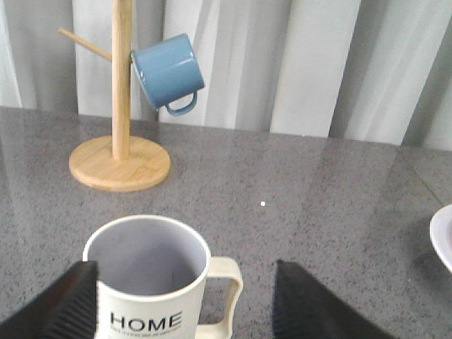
Panning which way, left or right, would be sensible if you want the plate at x=443, y=223 centred in the shot?

Right

Panning which way, right or left, would bring the plate at x=443, y=223 through the centre of the view before it exits?

Right

If something struck the cup on its left as seen in the photo, would the cup move toward the middle or the edge of the frame?

The middle

